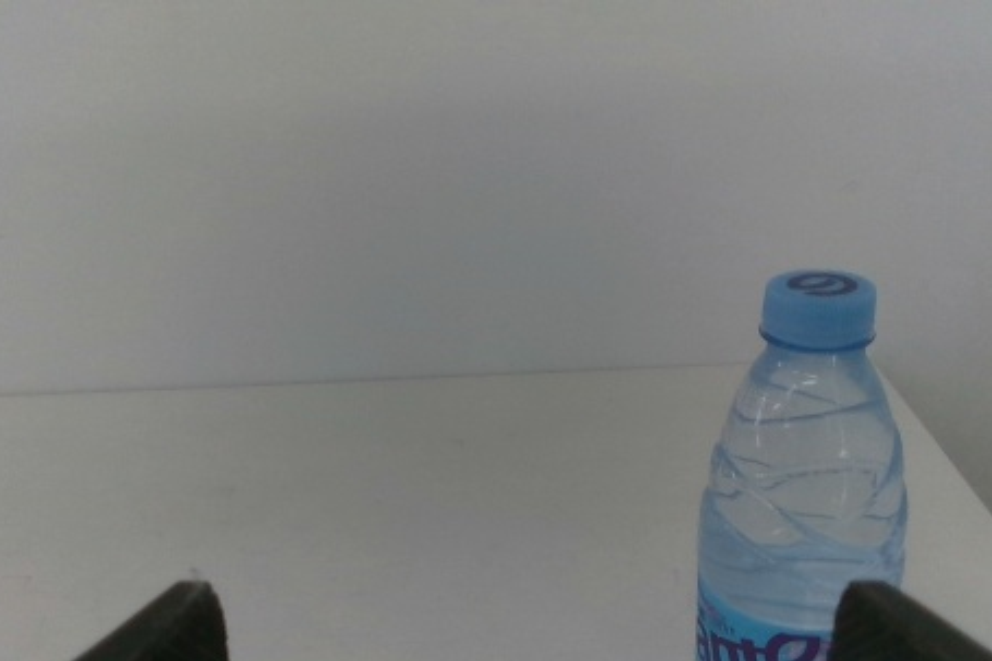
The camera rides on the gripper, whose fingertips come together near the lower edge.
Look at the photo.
The side offset from the fingertips to the bottle at (803, 515) works out to 9 cm right.
To be level with the bottle at (803, 515), the gripper must still advance 16 cm.
